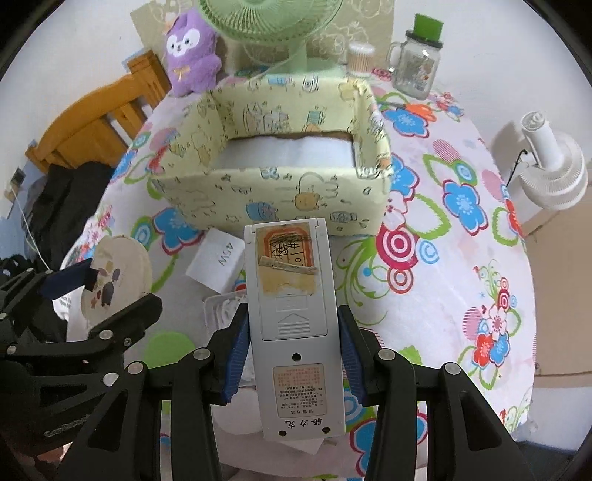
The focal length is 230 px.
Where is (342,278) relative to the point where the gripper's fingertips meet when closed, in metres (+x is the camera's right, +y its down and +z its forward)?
(0.045, -0.012, 0.087)

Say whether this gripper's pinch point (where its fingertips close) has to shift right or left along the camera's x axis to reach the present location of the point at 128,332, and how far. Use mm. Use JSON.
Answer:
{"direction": "left", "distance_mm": 84}

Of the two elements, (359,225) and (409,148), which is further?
(409,148)

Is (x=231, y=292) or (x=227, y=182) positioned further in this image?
(x=231, y=292)

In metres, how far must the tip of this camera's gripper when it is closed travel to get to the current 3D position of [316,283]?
0.03

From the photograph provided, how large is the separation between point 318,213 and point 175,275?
0.17m

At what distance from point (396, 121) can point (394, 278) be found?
0.26 metres

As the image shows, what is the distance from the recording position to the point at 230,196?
0.17 meters

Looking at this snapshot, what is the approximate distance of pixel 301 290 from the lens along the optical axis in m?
0.11

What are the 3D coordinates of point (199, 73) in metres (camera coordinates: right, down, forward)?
(-0.198, -0.375, 0.334)

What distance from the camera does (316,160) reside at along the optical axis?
0.862 ft

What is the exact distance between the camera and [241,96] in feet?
0.71

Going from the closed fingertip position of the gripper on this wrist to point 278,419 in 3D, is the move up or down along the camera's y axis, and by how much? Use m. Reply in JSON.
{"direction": "down", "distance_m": 0.045}

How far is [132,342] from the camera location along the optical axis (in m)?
0.09

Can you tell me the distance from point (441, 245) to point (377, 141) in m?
0.14

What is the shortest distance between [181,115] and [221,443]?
53.0 centimetres

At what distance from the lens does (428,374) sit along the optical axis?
6.6 centimetres

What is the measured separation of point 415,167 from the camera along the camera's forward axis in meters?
0.26

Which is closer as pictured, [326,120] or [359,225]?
[359,225]

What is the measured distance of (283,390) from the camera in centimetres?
9.4

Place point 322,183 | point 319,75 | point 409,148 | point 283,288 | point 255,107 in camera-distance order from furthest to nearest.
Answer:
point 319,75
point 409,148
point 255,107
point 322,183
point 283,288

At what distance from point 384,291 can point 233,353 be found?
17.0cm

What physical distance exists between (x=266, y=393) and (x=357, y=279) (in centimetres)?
14.9

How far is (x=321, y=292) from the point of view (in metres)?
0.11

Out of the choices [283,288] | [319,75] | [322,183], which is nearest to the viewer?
[283,288]

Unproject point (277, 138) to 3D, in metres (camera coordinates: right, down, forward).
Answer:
(-0.023, -0.153, 0.278)

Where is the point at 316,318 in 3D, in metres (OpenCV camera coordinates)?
(0.010, 0.030, 0.104)
